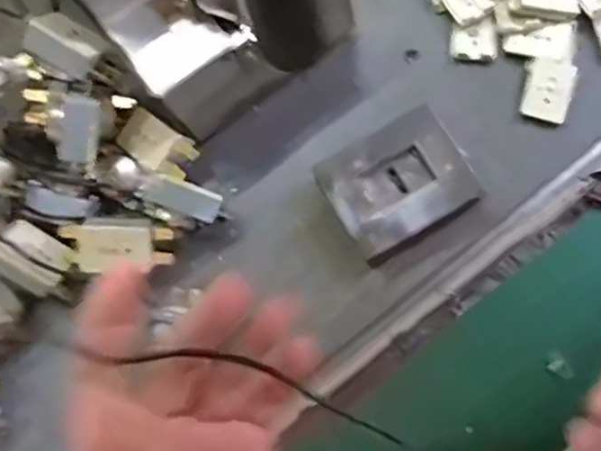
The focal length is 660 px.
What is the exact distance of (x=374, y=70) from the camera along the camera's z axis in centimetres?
41.9

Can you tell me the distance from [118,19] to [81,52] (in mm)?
27

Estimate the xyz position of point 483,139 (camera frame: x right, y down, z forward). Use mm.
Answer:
(115, -54, 399)

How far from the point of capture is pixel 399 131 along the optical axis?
1.262ft

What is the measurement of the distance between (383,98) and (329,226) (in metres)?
0.089

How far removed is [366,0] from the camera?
42.5cm

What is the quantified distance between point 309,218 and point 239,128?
7.6cm

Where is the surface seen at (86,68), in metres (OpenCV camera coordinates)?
(-0.114, -0.086, 0.368)

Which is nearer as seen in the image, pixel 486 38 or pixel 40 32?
pixel 40 32

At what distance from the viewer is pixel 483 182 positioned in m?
0.400

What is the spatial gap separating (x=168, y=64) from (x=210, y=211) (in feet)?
0.287

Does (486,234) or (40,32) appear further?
(486,234)

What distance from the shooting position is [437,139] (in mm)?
377

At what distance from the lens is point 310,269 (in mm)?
399

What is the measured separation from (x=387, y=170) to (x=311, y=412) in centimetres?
15.7

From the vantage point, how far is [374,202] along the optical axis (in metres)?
0.380

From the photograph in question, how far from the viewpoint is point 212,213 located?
0.392m

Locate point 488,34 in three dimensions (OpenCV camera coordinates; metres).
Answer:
(0.121, -0.122, 0.403)

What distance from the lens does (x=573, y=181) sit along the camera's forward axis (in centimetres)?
41.3

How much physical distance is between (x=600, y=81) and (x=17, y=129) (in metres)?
0.365
